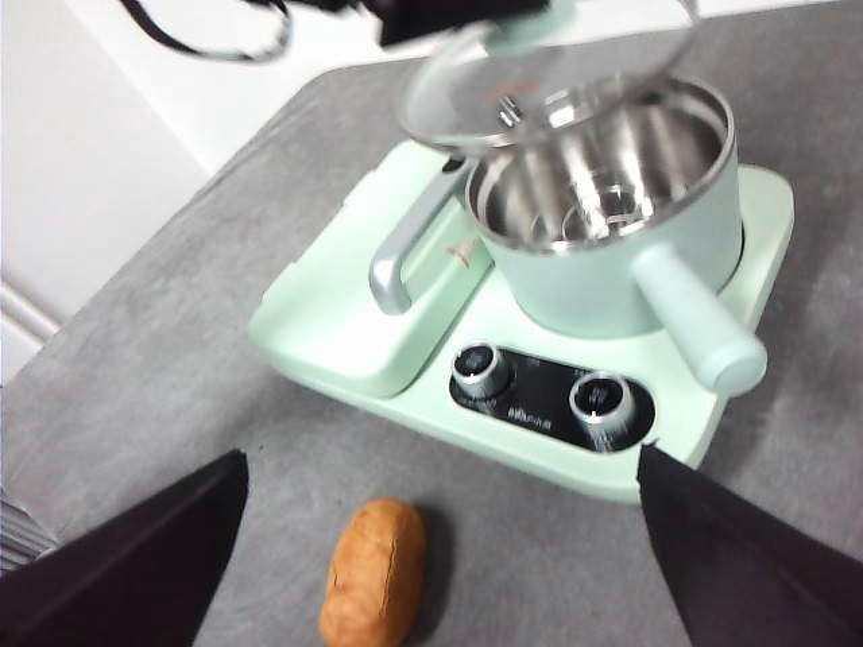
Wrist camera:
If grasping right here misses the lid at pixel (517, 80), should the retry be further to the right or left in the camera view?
right
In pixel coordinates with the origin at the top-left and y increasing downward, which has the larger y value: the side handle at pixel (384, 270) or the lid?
the side handle
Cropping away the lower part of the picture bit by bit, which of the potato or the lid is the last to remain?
the lid
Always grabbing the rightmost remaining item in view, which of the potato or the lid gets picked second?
the potato
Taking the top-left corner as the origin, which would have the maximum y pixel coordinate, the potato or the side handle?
the potato
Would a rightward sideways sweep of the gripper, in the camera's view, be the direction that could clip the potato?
no
